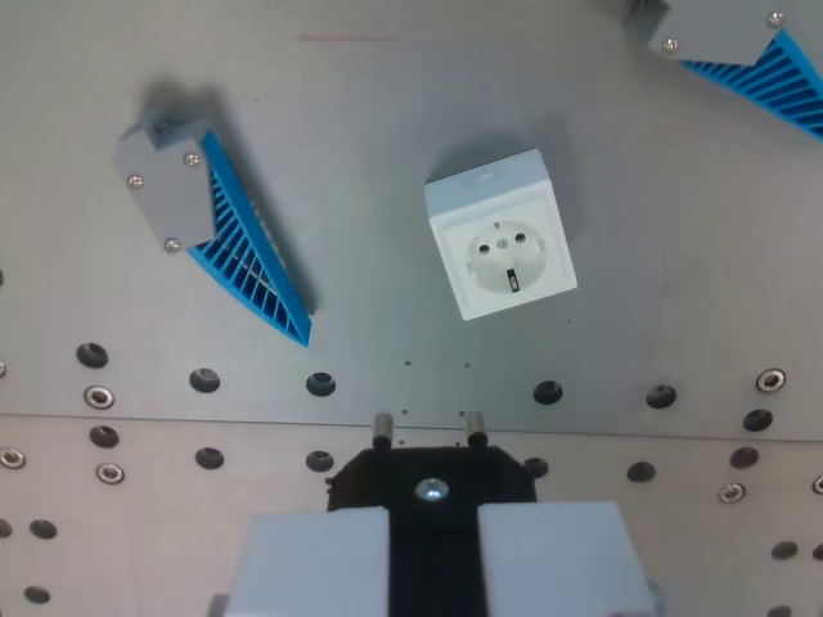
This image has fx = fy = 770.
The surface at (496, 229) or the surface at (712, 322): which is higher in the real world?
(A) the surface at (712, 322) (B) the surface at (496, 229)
(B)
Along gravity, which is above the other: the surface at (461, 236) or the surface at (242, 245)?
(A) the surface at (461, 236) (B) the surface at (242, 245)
(A)
